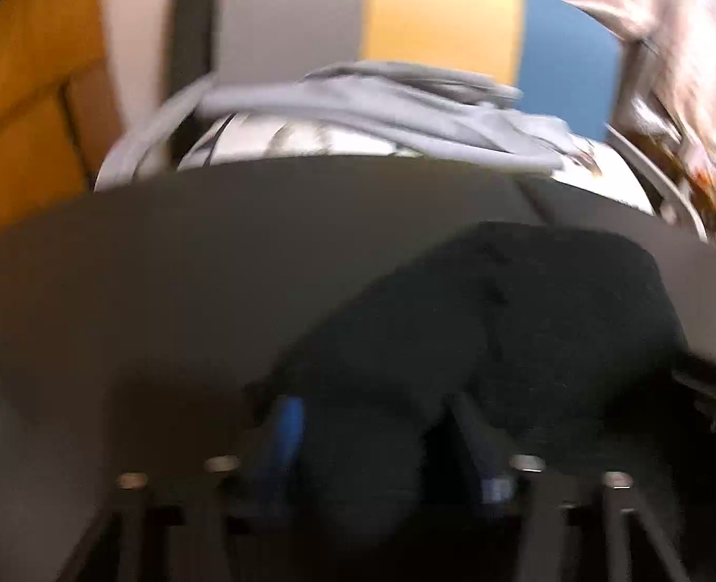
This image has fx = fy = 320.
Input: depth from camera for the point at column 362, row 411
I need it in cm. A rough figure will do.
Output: Somewhere near 11 centimetres.
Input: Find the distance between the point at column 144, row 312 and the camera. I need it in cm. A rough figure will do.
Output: Approximately 18 centimetres.
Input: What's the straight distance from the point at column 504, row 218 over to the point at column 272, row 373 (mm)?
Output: About 221 millimetres apart.
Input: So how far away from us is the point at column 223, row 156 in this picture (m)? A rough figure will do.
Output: The point at column 223, row 156 sits about 0.48 metres away.
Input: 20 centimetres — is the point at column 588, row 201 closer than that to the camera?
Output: No.
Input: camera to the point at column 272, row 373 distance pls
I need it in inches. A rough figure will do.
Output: That's 6 inches.
